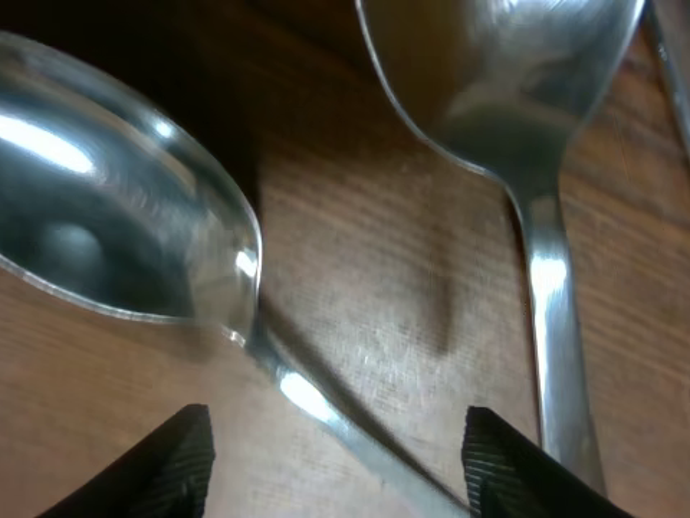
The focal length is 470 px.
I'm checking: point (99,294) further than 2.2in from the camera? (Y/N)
Y.
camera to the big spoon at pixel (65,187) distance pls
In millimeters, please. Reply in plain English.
The big spoon at pixel (65,187) appears at a camera distance of 78mm.
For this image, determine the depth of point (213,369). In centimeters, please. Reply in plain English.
The distance from the camera to point (213,369) is 10.8cm.
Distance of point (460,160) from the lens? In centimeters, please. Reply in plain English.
Point (460,160) sits 8.6cm from the camera.
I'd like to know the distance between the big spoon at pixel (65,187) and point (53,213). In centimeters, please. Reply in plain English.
The segment joining the big spoon at pixel (65,187) and point (53,213) has a length of 0.6cm.
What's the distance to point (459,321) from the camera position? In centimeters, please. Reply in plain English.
From the lens, point (459,321) is about 10.4cm away.
